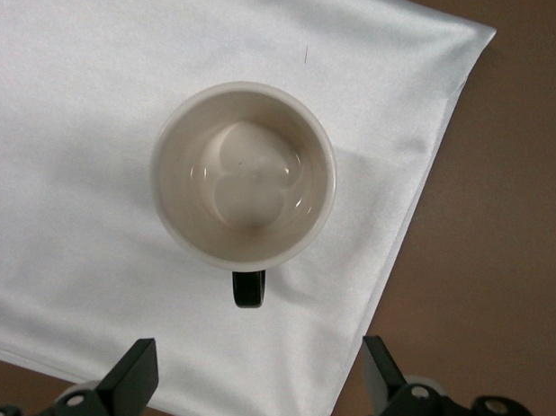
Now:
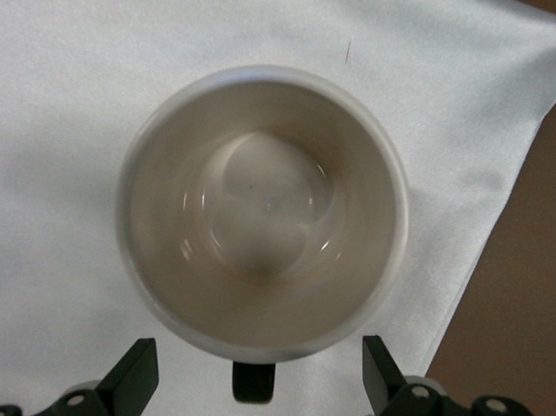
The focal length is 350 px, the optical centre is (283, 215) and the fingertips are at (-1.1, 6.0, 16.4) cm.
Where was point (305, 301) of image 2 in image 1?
[283, 241]
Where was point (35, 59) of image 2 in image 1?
[71, 79]
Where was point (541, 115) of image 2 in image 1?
[449, 94]
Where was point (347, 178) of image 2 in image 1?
[310, 152]
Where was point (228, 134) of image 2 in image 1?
[220, 125]
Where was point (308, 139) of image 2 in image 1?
[279, 126]
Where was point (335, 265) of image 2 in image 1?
[306, 217]
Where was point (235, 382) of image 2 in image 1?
[235, 289]
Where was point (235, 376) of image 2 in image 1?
[234, 284]
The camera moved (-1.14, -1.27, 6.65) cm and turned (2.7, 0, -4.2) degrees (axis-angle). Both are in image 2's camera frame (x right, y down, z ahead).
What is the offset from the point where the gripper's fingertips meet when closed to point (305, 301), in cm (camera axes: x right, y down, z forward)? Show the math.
Match in image 1: (283, 241)
Lens distortion: small
Corrected for the turn = (283, 241) rotated by (-2.7, 0, 4.2) degrees = (280, 258)
Parallax in y = 258 - 301 = -43 px
Pixels from centre = 258 - 215 = 43 px
Depth = (focal length · move down - pixels from centre · move ahead) / parallax = (350 · (-1.27) - 43 · 6.65) / (-43) = (-444.5 - 285.95) / (-43) = -730.45 / (-43) = 17.0 cm
Right of the camera = (x - centre x) · depth / focal length = (305 - 283) · 17.0 / 350 = 1.1 cm
Down from the camera = (y - centre y) · depth / focal length = (301 - 215) · 17.0 / 350 = 4.2 cm
From the fingertips = (right, down, depth) - fingertips = (1.1, 4.2, 17.0) - (-1.1, 6.0, 16.4) = (2.2, -1.8, 0.6) cm
Between the fingers? maybe
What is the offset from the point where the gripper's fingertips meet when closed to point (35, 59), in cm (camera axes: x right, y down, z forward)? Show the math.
Match in image 1: (71, 79)
Lens distortion: small
Corrected for the turn = (71, 79) rotated by (-2.7, 0, 4.2) degrees = (85, 83)
Parallax in x = 85 - 35 = 50 px
Pixels from centre = 85 - 283 = -198 px
Depth = (focal length · move right - pixels from centre · move ahead) / parallax = (350 · (-1.14) - (-198) · 6.65) / 50 = (-399 - (-1316.7)) / 50 = 917.7 / 50 = 18.4 cm
Right of the camera ≈ -13.2 cm
Down from the camera ≈ -8.3 cm
From the fingertips = (right, down, depth) - fingertips = (-13.2, -8.3, 18.4) - (-1.1, 6.0, 16.4) = (-12.1, -14.3, 2.0) cm
Between the fingers? no
